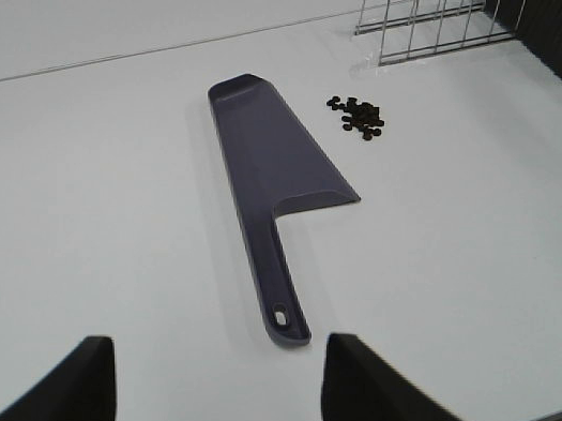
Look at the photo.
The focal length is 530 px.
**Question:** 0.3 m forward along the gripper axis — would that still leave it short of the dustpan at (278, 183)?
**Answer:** yep

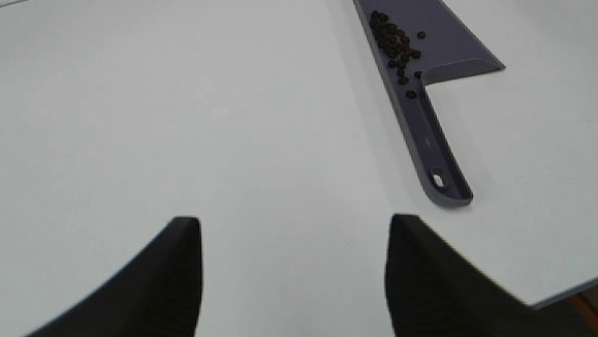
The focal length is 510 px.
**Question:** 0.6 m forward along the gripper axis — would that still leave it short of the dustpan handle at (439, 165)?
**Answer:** nope

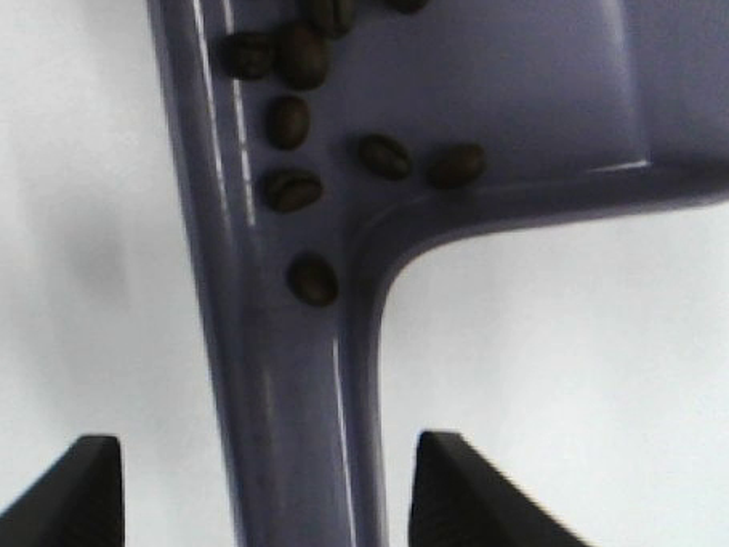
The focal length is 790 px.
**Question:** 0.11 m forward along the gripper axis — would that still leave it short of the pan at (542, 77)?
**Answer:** nope

